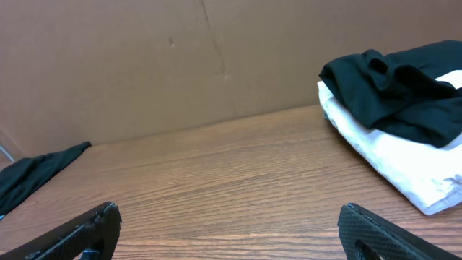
The sideways direction that takes the gripper toward the fabric at <421, 168> is right.
The vertical direction in the picture that takes the fabric at <421, 168> to the dark garment at <405, 104> is up.
The gripper is, relative to the dark garment at <405, 104> in this image, on the left.
